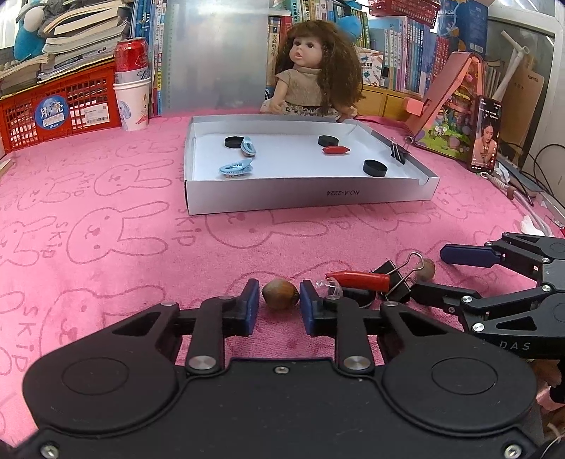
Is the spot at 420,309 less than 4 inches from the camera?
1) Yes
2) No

2) No

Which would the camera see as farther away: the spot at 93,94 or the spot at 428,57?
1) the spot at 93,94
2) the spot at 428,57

2) the spot at 428,57

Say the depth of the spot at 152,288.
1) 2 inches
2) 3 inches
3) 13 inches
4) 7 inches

4) 7 inches

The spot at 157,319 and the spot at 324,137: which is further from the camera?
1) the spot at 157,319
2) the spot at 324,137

2) the spot at 324,137

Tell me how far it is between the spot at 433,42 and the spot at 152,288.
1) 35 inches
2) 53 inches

1) 35 inches

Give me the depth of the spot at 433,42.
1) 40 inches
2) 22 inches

2) 22 inches

